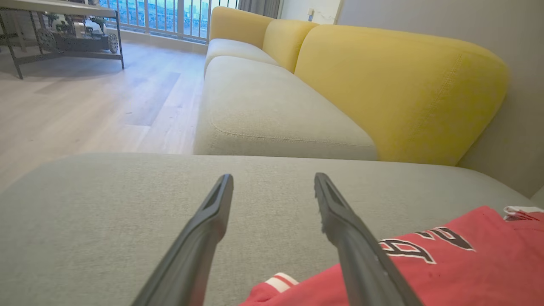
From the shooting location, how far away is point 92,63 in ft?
5.784

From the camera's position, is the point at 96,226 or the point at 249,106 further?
the point at 249,106

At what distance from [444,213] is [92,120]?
140.7 centimetres

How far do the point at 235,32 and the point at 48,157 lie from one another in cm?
223.5

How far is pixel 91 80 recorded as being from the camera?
1441 millimetres

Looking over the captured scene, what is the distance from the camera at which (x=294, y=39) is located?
1514 mm

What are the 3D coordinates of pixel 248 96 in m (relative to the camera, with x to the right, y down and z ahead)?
(-0.079, -0.218, 0.687)

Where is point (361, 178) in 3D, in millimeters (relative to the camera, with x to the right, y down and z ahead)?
(162, 30, 377)

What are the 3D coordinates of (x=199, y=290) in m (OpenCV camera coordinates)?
(-0.023, 0.040, 0.064)

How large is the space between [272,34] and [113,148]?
187.6 cm

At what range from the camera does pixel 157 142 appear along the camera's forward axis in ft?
3.240

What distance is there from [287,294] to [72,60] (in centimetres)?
255.9

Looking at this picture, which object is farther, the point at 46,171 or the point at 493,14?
the point at 493,14

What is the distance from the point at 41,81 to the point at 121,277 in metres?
1.869

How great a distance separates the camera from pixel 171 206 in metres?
0.241

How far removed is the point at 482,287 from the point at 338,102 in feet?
2.876

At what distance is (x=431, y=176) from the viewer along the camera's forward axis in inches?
17.83

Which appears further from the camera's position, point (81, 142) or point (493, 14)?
point (81, 142)

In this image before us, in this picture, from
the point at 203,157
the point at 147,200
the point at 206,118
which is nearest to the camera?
the point at 147,200

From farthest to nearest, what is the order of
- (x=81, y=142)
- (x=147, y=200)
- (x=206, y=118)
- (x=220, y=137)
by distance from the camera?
(x=81, y=142)
(x=206, y=118)
(x=220, y=137)
(x=147, y=200)

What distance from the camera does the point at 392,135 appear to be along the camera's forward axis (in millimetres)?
673

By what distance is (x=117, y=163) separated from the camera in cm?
29.7

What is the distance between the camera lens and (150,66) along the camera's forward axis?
6.673 ft
